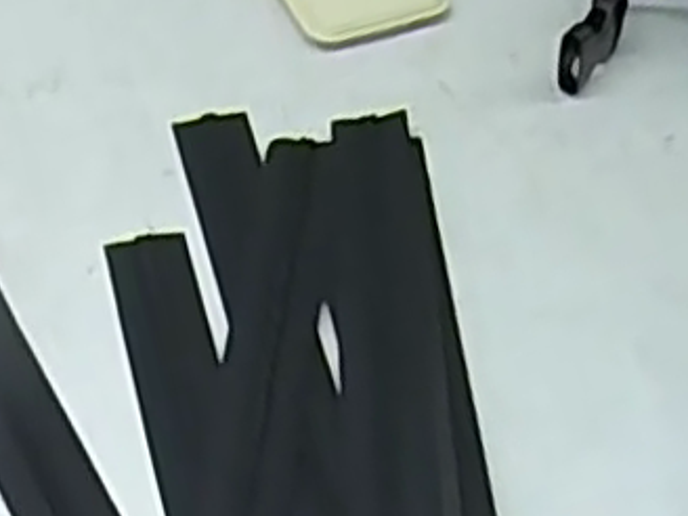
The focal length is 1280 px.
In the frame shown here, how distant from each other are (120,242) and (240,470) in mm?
104

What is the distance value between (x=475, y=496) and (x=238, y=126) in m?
0.18

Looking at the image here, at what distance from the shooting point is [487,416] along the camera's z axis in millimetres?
440

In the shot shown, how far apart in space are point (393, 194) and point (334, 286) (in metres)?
0.05

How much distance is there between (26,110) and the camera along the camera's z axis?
1.673 ft

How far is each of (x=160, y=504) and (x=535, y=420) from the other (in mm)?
131

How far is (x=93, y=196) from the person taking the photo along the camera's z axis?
1.596 ft

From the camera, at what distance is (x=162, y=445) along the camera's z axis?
42.3cm

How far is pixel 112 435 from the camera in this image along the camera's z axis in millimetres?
423

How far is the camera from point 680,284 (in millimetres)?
487

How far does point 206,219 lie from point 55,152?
6.9cm

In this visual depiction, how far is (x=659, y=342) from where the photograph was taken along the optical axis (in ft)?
1.55

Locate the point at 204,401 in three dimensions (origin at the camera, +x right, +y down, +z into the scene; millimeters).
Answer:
(-48, 49, 436)

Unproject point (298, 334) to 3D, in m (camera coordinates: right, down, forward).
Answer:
(-0.016, 0.027, 0.455)

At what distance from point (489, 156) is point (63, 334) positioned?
0.600 ft

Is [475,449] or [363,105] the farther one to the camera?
[363,105]

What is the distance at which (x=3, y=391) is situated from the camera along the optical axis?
0.43 metres

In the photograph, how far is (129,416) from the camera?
0.43 m

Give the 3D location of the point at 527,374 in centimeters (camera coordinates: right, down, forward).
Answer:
(6.4, 4.1, 45.4)

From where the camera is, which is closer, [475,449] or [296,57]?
[475,449]
